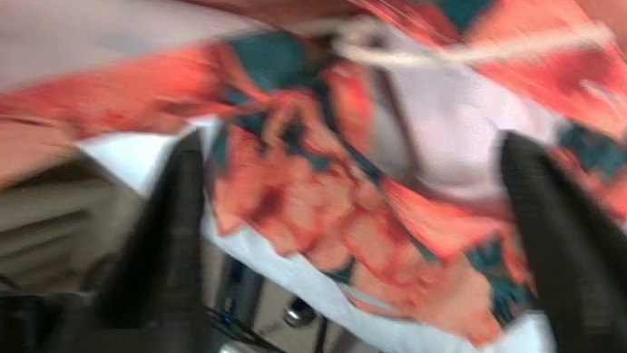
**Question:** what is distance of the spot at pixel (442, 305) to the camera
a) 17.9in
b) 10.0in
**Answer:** a

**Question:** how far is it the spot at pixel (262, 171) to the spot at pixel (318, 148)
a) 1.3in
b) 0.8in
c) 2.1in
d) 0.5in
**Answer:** c

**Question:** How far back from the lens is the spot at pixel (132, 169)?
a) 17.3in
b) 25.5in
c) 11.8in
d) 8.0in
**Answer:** b

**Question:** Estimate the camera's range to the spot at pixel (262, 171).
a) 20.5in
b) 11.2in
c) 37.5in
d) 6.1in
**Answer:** a

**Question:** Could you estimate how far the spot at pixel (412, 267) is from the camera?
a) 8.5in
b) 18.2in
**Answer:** b

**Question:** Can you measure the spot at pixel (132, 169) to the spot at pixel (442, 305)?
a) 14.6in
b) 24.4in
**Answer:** a

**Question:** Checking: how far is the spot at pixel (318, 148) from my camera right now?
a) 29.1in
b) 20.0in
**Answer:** b

